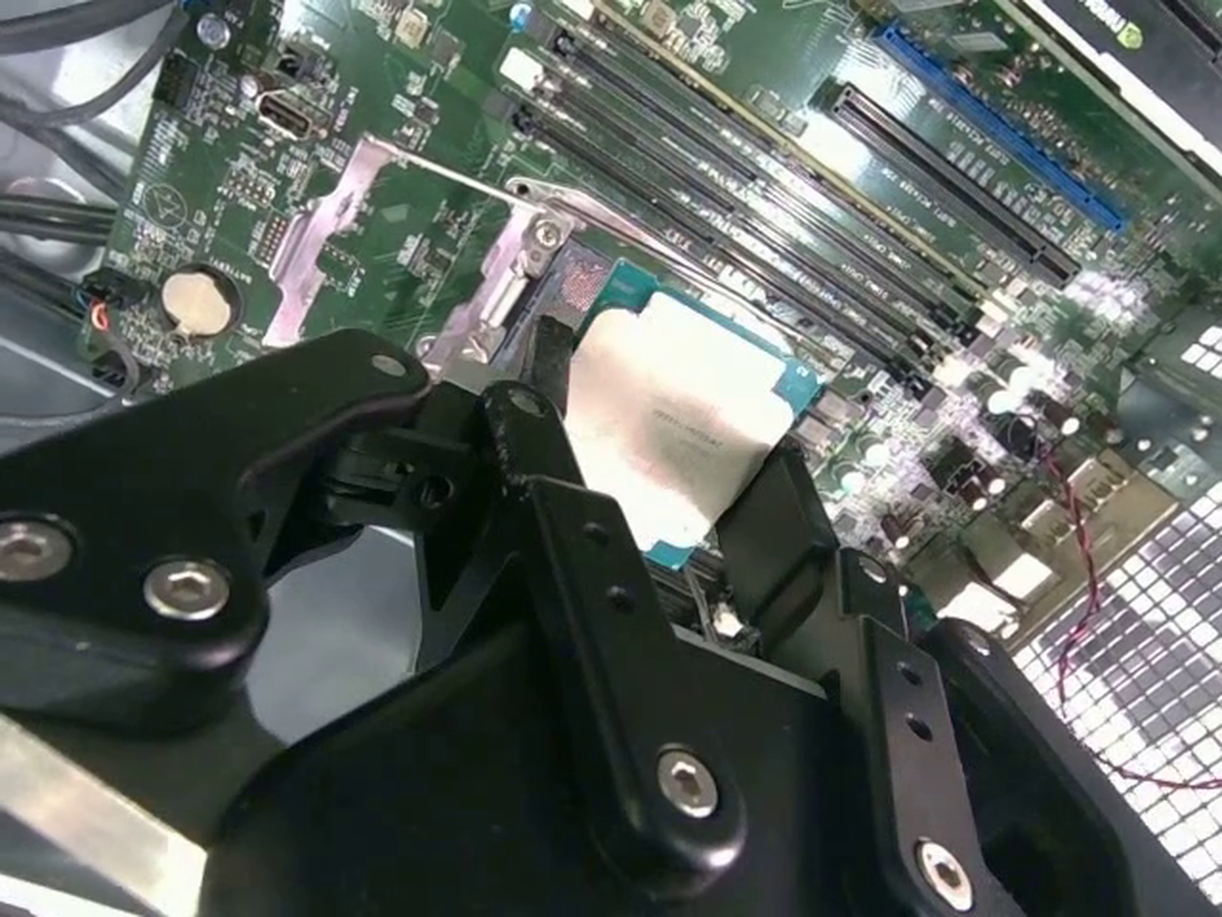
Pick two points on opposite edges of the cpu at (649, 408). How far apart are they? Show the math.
True size ≈ 4.2 cm
Edge pixels: (572, 358), (753, 476)
Apparent size = √((753 − 572)² + (476 − 358)²) = 216 px
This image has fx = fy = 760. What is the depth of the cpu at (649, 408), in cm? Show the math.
Distance = focal length × true size / apparent size = 760 × 4.2 / 216 = 14.8 cm
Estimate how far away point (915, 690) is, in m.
0.091
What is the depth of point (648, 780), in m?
0.060
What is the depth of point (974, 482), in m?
0.255
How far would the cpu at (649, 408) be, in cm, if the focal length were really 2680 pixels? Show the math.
Distance = focal length × true size / apparent size = 2680 × 4.2 / 216 = 52.1 cm
